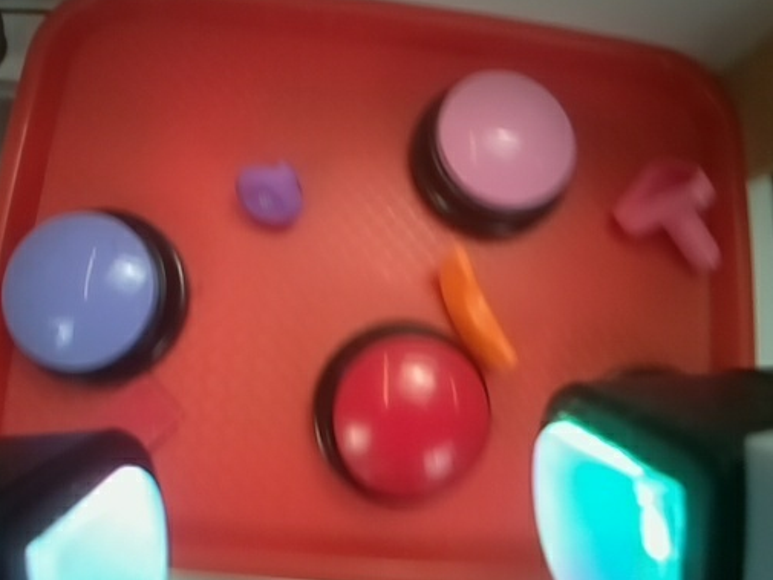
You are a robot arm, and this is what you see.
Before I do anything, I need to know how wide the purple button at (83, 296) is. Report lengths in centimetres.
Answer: about 7.3 centimeters
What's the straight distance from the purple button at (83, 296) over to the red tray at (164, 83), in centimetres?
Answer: about 12.9 centimeters
